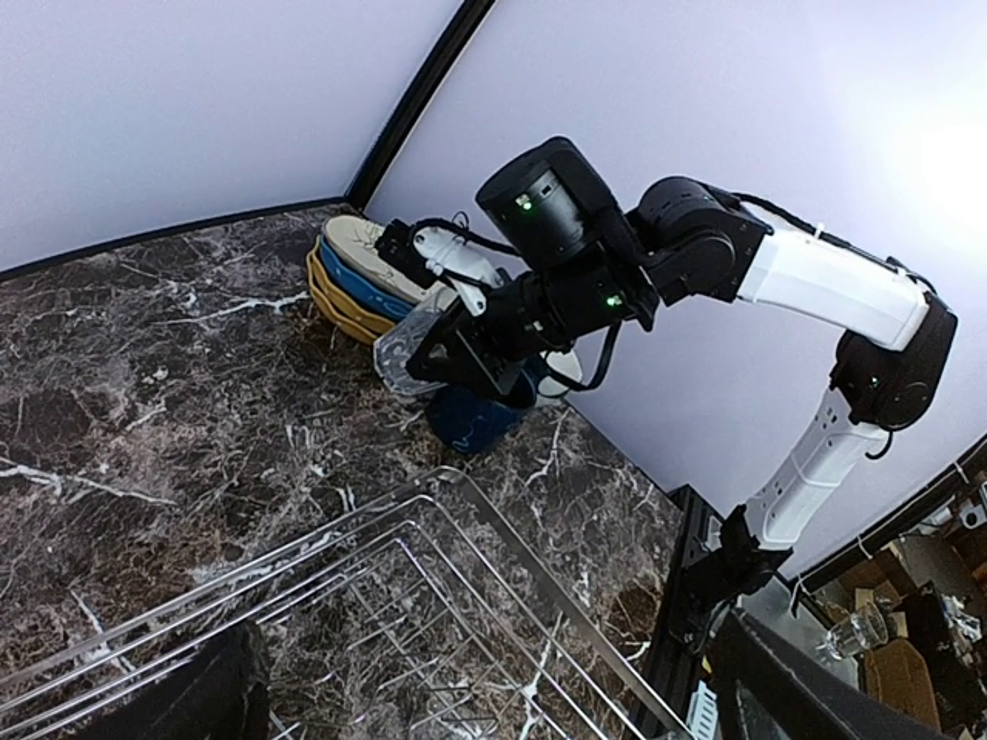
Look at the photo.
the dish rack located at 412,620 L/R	left
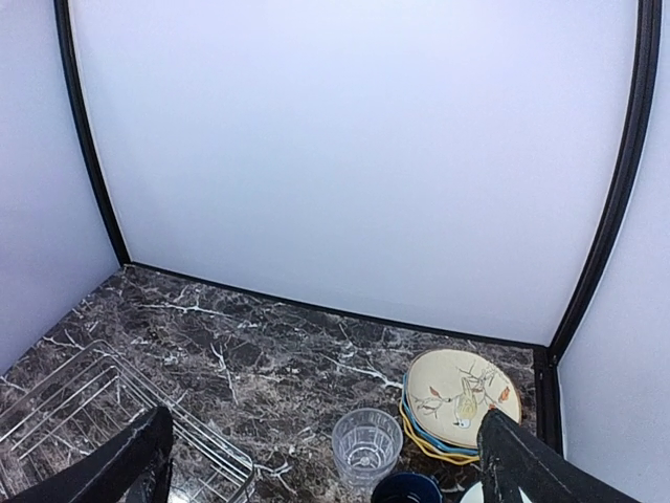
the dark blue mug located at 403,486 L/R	right
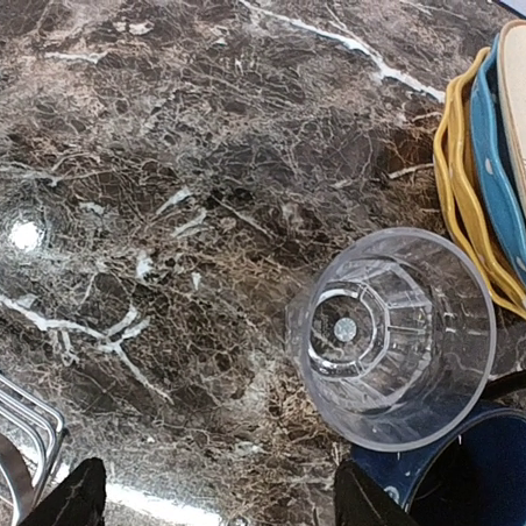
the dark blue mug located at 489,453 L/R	right
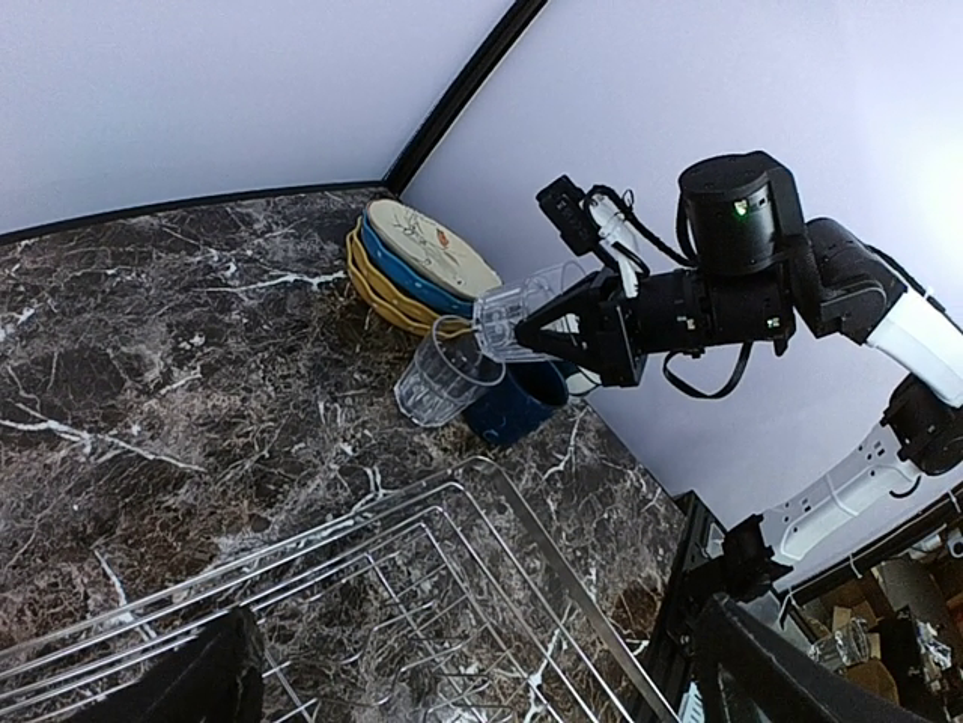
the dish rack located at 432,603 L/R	left
